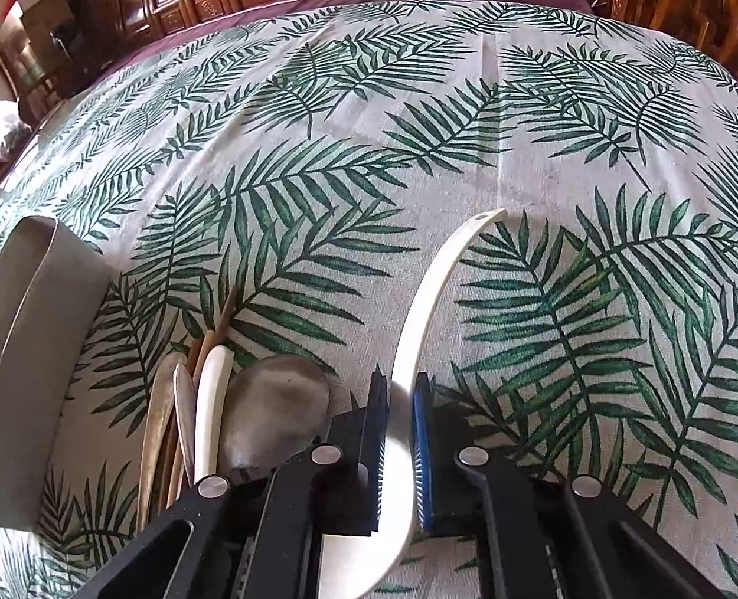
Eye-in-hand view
[INFO] the spot at (468, 110) observed depth: 0.20m.
[INFO] camera-to-spot at (528, 439) distance: 0.11m.
[INFO] range to the spot at (463, 53): 0.24m.
[INFO] line length the spot at (528, 439) to the spot at (468, 110): 0.19m.
[INFO] 3D dist the spot at (313, 296) to the spot at (463, 53): 0.24m.
[INFO] distance from camera to the spot at (313, 296): 0.16m.
[INFO] lens-to-spot at (656, 300) distance: 0.12m.
[INFO] depth to the spot at (402, 446): 0.11m.
